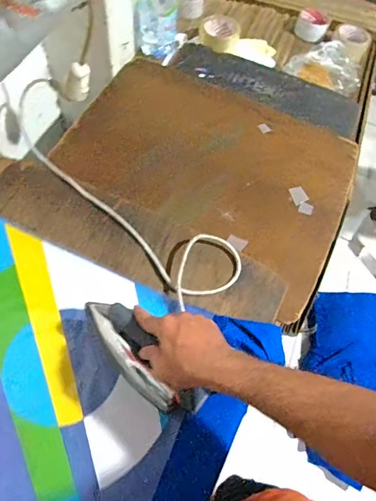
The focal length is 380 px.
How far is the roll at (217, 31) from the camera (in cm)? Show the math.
Edge pixels: (198, 33), (240, 33)
Physical size ≈ 10.4 cm
Size in the image = 240 - 198 = 42 px
Distance = focal length × physical size / size in the image = 380 × 10.4 / 42 = 94.1 cm
